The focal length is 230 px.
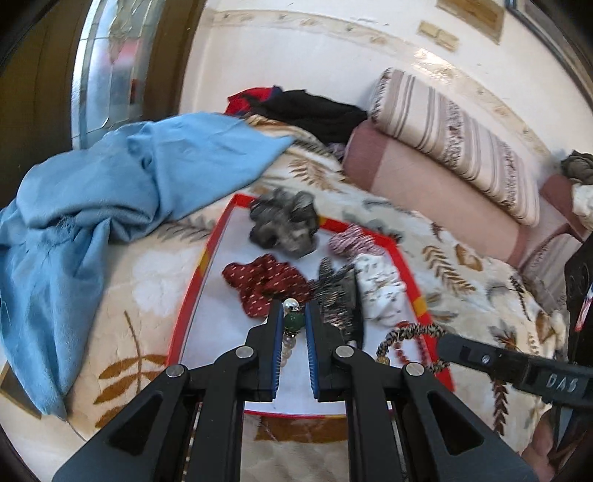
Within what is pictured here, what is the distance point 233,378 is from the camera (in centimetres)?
6.3

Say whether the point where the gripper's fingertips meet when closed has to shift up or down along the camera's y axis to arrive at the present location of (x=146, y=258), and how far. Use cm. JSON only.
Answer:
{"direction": "up", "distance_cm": 2.4}

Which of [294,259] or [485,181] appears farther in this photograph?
[485,181]

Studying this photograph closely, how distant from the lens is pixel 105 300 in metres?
0.15

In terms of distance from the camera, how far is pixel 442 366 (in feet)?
0.39

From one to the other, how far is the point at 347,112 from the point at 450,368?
30.83 inches

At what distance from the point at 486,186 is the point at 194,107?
1319 mm

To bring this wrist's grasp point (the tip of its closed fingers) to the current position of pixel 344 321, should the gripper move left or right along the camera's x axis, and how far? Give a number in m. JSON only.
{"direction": "right", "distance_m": 0.043}

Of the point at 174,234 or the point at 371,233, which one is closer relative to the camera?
the point at 174,234

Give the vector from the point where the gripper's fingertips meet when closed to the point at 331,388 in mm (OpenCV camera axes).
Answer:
(12, 11, -66)

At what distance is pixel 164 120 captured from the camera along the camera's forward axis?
0.51 meters

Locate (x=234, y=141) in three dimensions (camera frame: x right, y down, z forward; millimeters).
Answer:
(-151, -266, 510)

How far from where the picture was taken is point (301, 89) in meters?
0.77

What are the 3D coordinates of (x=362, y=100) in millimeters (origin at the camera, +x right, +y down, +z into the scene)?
(265, -581, 732)

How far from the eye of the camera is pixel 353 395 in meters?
0.06

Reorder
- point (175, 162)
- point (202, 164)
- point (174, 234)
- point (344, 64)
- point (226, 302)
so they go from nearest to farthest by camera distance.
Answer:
point (226, 302) < point (174, 234) < point (175, 162) < point (202, 164) < point (344, 64)

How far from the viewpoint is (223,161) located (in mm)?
429

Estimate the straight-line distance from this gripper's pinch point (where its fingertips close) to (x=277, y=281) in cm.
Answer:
6.3

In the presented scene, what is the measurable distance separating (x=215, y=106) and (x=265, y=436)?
1212 millimetres

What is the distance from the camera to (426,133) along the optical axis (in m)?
0.49

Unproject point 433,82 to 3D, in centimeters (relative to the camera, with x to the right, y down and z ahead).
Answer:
(54.2, -65.1, 59.3)

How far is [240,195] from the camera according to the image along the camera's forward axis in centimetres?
30.6

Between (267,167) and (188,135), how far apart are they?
23.1 cm

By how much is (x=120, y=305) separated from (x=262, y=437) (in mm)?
166

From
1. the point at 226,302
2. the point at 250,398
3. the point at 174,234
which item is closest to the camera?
the point at 250,398

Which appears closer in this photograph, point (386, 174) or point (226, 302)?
point (226, 302)

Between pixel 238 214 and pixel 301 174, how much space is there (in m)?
0.25
